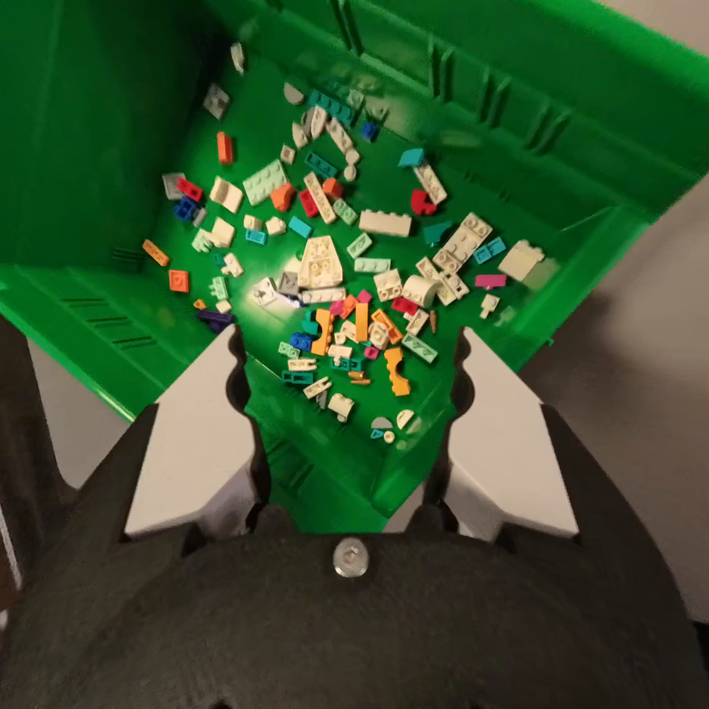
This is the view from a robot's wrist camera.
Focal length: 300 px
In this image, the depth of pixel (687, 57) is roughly 7.1 cm.
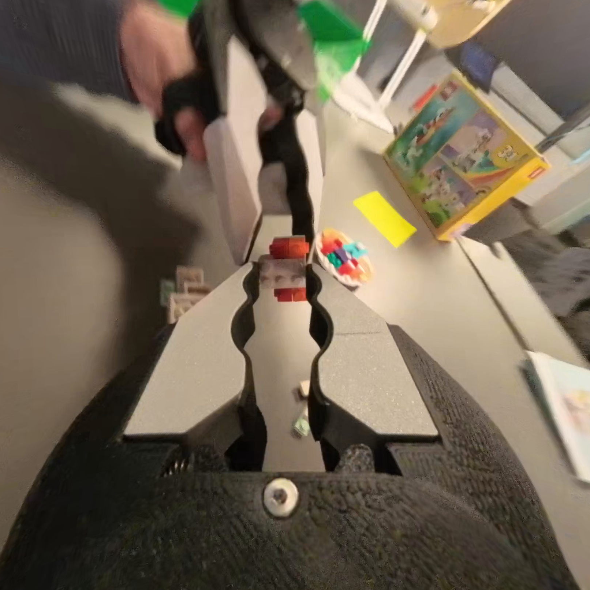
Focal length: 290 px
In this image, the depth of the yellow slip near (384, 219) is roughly 39.2 cm.
